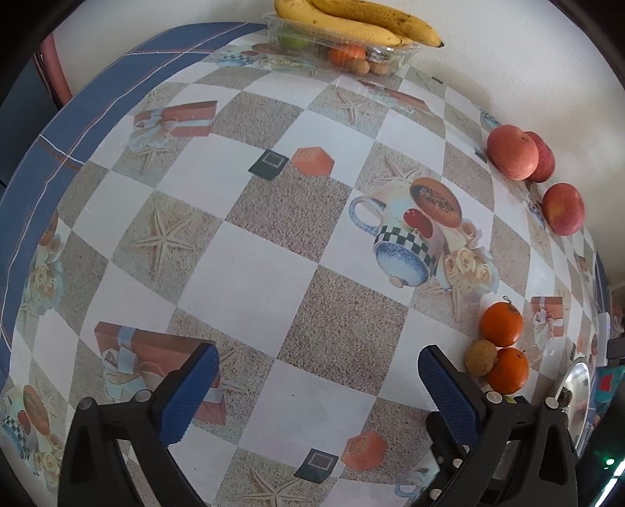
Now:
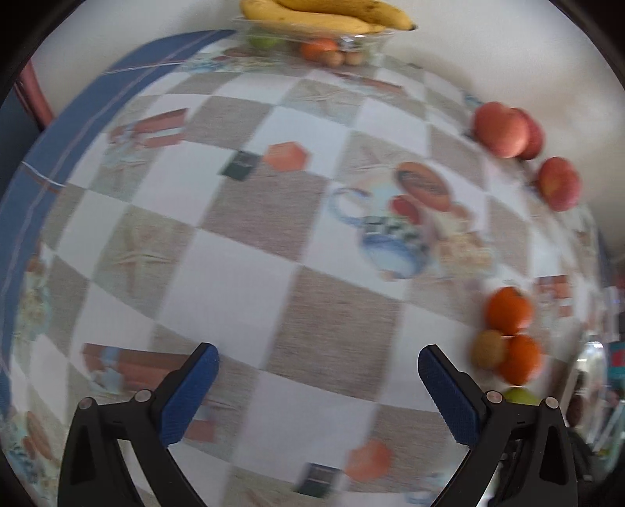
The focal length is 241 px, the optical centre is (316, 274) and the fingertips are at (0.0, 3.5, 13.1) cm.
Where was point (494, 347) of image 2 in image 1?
[486, 357]
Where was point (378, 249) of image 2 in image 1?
[389, 257]
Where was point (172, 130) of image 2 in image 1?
[201, 121]
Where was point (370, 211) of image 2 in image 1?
[385, 221]
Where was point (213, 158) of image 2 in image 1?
[241, 155]
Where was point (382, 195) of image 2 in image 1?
[397, 207]
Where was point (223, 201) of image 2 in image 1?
[249, 197]
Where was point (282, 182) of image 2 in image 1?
[306, 185]
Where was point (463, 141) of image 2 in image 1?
[476, 161]
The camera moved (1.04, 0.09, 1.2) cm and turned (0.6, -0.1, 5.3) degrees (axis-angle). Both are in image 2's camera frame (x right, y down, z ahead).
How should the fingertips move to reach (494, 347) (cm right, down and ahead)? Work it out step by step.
In image 1: (486, 357)
Lens distortion: too large to triangulate
Depth ≈ 11.8 cm
Right of the camera ≈ 11.5 cm
Down from the camera ≈ 4.7 cm
Offset = (right, down, depth) - fingertips = (11.5, 4.7, 11.8) - (0.0, 3.5, 13.1) = (11.5, 1.2, -1.3) cm
Between the fingers? no
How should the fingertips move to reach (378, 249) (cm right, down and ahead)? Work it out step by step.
In image 1: (389, 257)
Lens distortion: too large to triangulate
Depth ≈ 14.6 cm
Right of the camera = (x - centre x) · depth / focal length = (378 - 316) · 14.6 / 241 = 3.8 cm
Down from the camera = (y - centre y) · depth / focal length = (249 - 274) · 14.6 / 241 = -1.5 cm
Offset = (right, down, depth) - fingertips = (3.8, -1.5, 14.6) - (0.0, 3.5, 13.1) = (3.8, -5.0, 1.5) cm
Between the fingers? no
